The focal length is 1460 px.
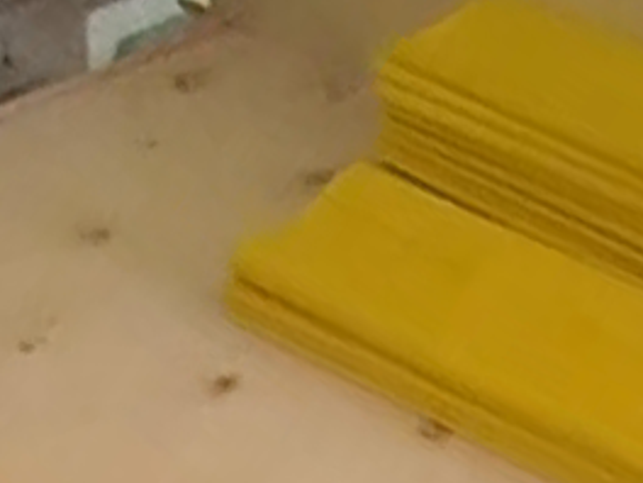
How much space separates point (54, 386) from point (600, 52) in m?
0.364

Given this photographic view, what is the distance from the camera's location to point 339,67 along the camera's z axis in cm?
102.3

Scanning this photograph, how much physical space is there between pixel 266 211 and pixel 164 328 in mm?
133

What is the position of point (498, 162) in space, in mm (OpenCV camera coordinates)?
(101, -45, 835)

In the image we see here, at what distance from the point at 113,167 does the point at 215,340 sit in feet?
0.611

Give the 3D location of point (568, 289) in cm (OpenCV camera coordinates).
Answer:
(13.3, 2.5, 77.8)

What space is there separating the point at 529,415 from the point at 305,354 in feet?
0.433

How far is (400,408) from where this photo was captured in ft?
2.441

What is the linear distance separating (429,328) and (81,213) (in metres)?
0.248

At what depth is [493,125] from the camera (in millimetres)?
839

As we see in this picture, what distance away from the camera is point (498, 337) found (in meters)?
0.736

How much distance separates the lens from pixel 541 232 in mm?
818

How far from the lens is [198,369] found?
2.511 feet

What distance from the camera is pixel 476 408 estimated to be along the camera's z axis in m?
0.721

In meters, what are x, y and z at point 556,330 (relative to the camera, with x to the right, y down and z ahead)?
(0.121, 0.046, 0.746)

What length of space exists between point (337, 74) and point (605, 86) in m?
0.253

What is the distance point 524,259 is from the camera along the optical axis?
0.801 metres

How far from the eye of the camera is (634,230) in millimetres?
790
